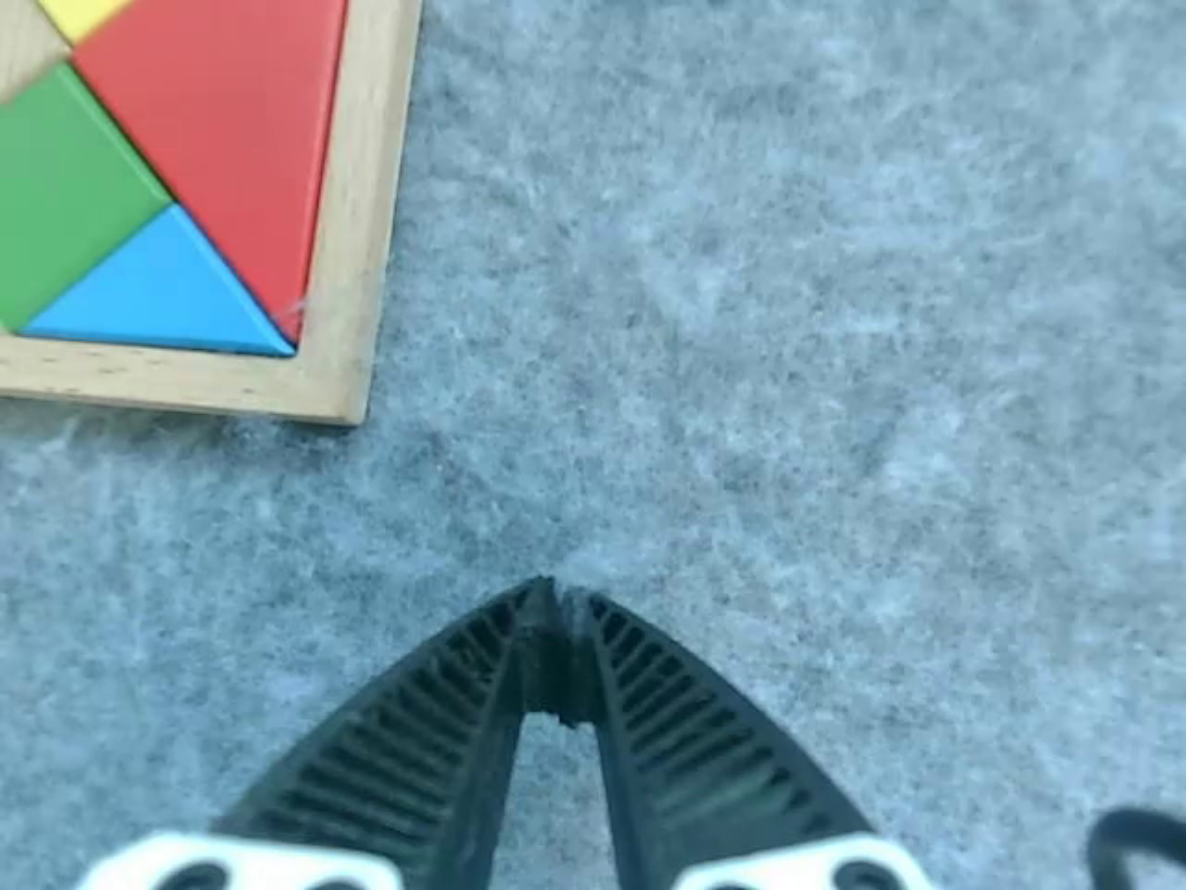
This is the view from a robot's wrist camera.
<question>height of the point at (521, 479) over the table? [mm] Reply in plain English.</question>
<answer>It's 0 millimeters up.</answer>
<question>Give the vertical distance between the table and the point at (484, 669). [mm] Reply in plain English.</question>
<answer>It's 29 millimeters up.</answer>
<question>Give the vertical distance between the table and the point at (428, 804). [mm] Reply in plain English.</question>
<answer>Its height is 50 millimeters.</answer>
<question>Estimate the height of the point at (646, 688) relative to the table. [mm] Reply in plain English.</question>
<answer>Its height is 31 millimeters.</answer>
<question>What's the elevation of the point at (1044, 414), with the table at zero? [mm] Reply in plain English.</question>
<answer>Its height is 0 millimeters.</answer>
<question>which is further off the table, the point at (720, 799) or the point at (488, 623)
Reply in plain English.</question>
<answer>The point at (720, 799) is higher.</answer>
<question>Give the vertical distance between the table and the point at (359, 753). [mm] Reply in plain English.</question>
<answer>It's 46 millimeters up.</answer>
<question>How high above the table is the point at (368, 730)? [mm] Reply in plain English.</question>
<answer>It's 43 millimeters up.</answer>
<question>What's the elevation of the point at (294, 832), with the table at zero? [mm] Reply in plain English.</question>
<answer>It's 55 millimeters up.</answer>
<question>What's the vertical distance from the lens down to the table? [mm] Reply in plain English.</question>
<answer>The camera is at 136 millimeters.</answer>
